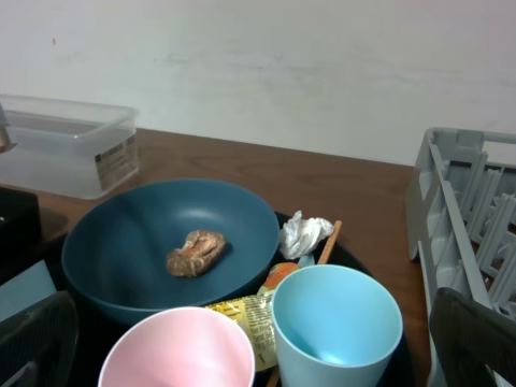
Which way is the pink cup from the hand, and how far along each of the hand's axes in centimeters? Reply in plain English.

To get to the pink cup: 4.3 cm left, 10.4 cm down and 8.1 cm forward.

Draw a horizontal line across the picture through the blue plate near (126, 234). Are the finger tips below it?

Yes.

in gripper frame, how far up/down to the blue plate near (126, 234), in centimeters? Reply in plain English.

The up/down offset of the blue plate near (126, 234) from the tool axis, in the gripper's own frame, is 13.1 cm down.

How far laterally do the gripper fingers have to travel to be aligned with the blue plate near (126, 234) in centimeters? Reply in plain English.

About 14.2 cm left, I think.

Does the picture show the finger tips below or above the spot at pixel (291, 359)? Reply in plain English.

The finger tips appear above the spot at pixel (291, 359) in the picture.

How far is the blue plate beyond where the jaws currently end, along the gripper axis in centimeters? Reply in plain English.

25.7 cm forward.

